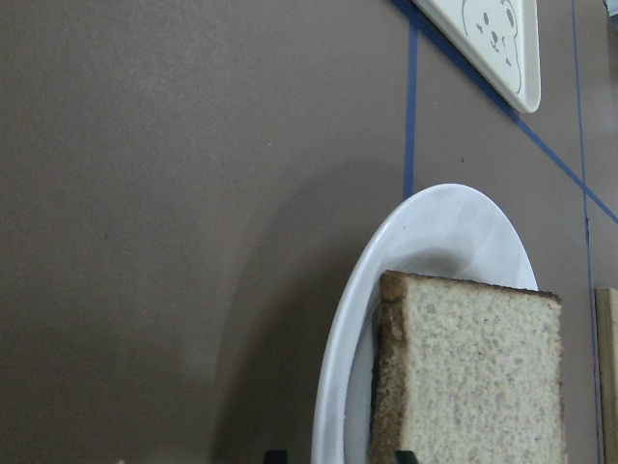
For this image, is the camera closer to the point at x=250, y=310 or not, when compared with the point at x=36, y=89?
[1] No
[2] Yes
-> 1
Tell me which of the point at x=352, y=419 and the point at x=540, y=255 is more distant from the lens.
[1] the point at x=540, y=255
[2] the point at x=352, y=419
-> 1
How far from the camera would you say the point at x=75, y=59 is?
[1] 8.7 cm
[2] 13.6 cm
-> 2
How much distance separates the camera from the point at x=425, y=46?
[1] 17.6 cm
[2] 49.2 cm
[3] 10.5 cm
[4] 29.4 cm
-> 4
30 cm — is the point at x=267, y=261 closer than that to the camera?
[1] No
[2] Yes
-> 2
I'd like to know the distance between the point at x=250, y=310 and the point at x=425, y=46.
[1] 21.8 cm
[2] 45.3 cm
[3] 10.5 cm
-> 1
